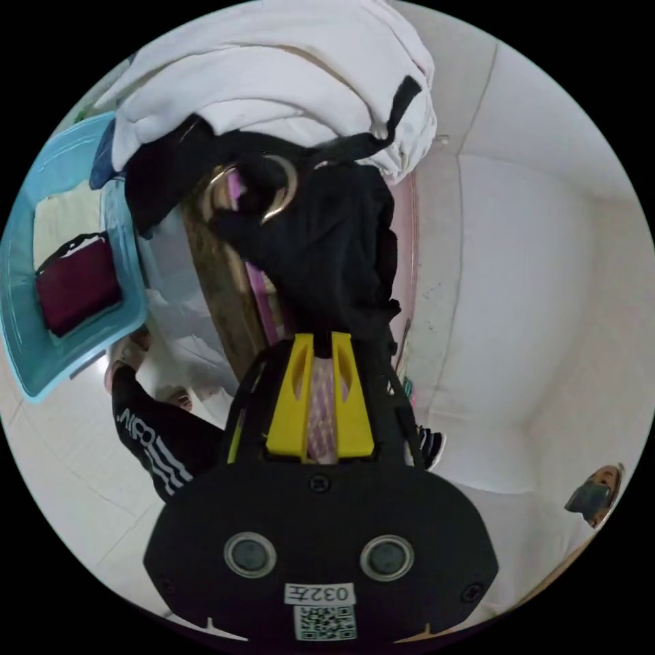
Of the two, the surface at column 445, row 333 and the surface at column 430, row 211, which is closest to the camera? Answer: surface at column 430, row 211
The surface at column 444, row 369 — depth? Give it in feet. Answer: 7.9
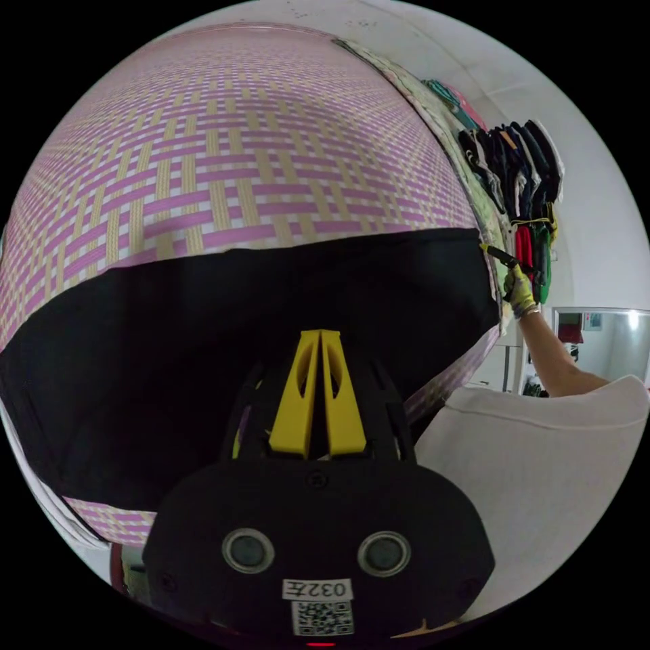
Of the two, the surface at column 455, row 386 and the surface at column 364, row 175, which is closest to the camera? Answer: surface at column 364, row 175
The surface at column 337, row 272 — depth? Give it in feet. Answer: 0.8
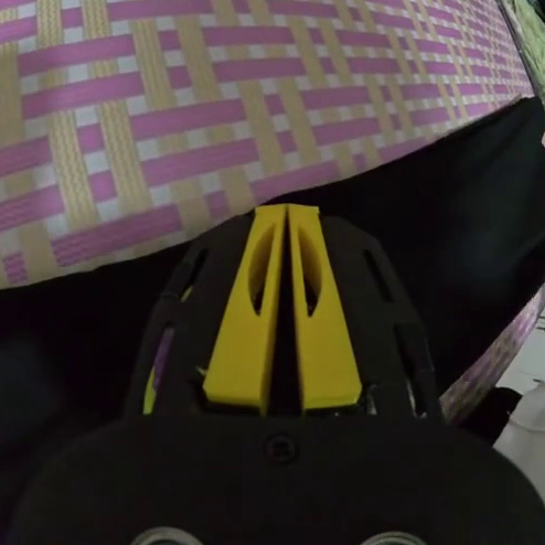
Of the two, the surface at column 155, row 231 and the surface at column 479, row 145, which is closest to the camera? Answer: surface at column 155, row 231
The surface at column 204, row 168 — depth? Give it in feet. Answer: 0.6
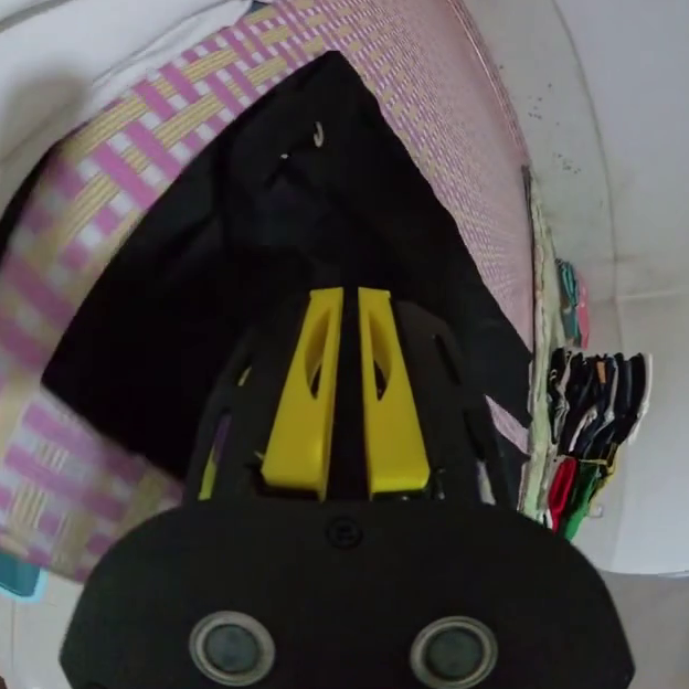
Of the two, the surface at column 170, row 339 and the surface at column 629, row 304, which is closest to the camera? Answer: surface at column 170, row 339
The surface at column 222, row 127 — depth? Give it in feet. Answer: 0.7
